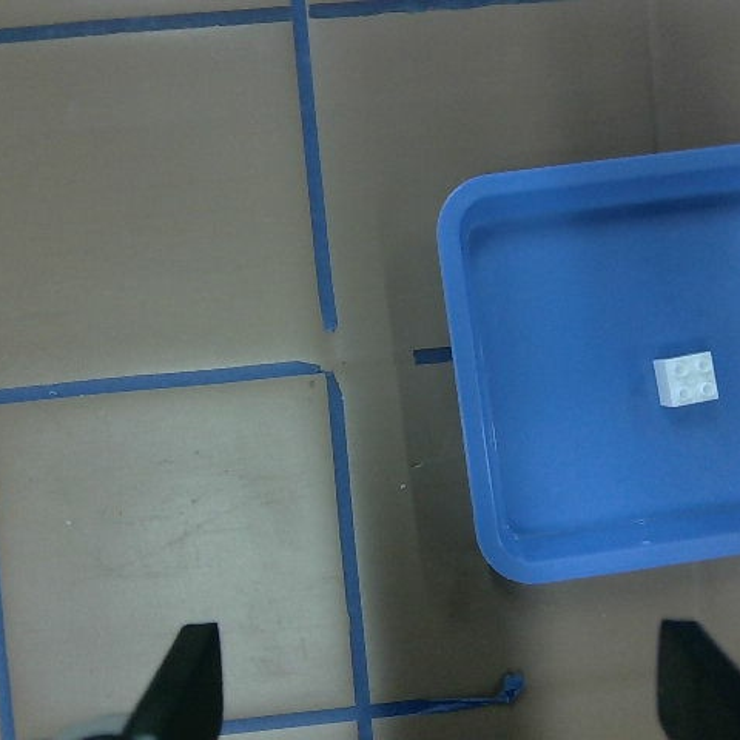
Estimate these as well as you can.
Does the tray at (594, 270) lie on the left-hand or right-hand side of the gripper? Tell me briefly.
The tray at (594, 270) is positioned to the gripper's right.

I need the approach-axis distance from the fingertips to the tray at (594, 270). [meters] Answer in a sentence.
The tray at (594, 270) lies ahead of the gripper tips, along the gripper axis, by 0.342 meters.

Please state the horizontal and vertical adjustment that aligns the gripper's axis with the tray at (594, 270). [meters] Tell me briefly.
It's 0.130 meters to the right and 0.092 meters up.

